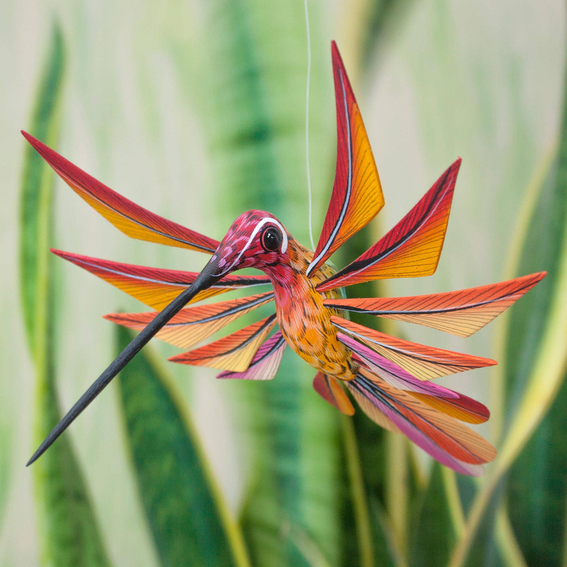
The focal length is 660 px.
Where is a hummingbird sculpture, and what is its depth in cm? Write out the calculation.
Position in the image: (312, 300)
Edge pixels: (26, 137), (494, 363)
Size in pixels = √((494 - 26)² + (363 - 137)²) = 520 px
Physical size ≈ 20.0 cm
Depth = focal length · physical size / size in pixels = 660 · 20.0 / 520 = 25.4 cm
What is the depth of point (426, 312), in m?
0.238
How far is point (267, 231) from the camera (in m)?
0.247
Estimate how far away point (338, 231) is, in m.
0.245
